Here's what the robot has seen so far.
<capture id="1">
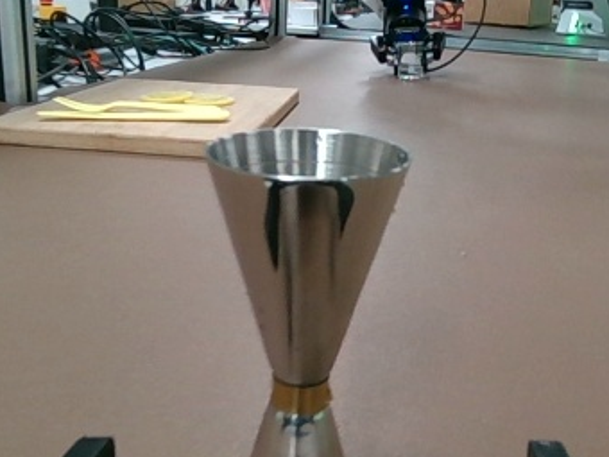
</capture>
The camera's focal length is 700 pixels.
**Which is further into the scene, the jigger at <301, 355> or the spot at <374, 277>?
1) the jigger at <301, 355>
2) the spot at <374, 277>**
2

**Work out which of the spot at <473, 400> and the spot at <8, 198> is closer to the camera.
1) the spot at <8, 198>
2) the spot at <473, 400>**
2

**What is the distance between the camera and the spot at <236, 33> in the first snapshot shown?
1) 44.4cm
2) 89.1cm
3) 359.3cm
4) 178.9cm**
4

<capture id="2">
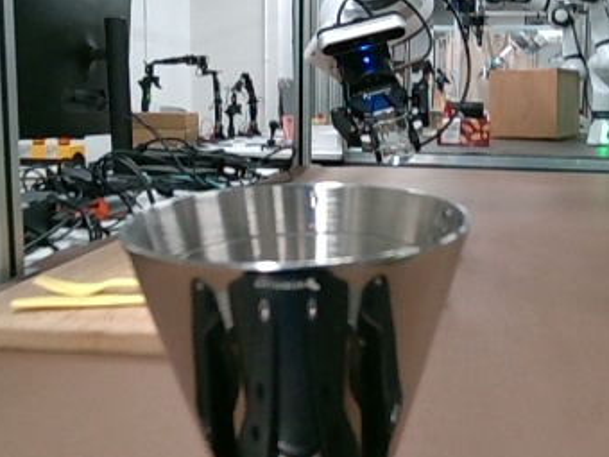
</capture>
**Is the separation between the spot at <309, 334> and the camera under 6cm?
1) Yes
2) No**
2

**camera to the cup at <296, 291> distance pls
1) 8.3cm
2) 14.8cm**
1

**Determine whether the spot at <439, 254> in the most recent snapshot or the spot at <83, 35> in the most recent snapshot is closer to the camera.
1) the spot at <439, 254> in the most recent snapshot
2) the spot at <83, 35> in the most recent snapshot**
1

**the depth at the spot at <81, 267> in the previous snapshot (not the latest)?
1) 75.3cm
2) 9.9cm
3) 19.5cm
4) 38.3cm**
4

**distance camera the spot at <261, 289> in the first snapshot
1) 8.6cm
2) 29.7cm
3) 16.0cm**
3

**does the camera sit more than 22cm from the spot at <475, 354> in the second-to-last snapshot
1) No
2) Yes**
2

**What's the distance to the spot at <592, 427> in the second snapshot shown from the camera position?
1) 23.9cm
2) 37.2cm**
2

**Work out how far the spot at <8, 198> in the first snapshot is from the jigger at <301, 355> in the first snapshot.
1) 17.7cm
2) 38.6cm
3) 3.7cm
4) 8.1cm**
2

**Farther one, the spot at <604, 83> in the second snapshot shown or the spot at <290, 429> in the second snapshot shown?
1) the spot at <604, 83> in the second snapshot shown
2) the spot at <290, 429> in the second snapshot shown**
1

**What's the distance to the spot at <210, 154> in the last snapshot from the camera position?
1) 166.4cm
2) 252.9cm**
1

